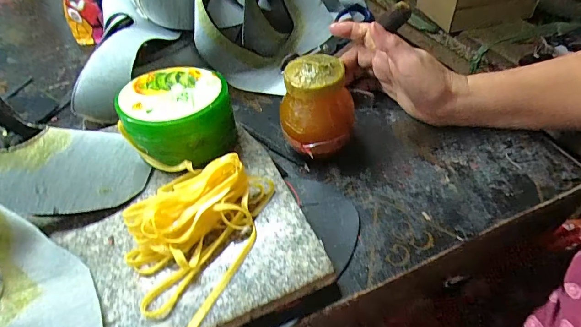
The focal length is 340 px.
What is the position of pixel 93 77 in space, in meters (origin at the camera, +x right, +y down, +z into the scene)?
(-0.223, -0.097, 0.389)

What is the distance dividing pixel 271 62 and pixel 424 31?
0.789 metres

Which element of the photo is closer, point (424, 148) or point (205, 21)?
point (424, 148)

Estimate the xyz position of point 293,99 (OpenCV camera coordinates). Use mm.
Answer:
(3, -59, 314)

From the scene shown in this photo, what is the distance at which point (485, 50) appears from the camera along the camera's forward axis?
35.95 inches

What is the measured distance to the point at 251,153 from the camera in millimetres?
350

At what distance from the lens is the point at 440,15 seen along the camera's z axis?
1.196 m

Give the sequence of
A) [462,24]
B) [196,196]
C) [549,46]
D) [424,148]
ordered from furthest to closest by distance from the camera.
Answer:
[462,24] → [549,46] → [424,148] → [196,196]

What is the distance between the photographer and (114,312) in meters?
0.249

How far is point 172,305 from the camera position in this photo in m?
0.247

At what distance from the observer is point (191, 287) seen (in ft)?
0.839

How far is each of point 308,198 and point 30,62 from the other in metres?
0.567

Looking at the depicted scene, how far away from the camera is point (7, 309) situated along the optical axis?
229mm

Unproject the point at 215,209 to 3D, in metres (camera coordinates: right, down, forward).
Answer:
(-0.059, 0.037, 0.273)

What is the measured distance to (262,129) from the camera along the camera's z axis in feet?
1.320

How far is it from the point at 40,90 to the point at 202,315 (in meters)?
0.470

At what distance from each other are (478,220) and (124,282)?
0.289 metres

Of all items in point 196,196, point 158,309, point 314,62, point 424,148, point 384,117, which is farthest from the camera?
point 384,117

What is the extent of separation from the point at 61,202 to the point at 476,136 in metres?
0.395

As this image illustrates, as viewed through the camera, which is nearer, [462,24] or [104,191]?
[104,191]

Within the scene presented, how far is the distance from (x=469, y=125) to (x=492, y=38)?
89.6 cm

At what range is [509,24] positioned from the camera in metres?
1.031

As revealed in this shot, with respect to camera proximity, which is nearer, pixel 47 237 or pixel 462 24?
pixel 47 237
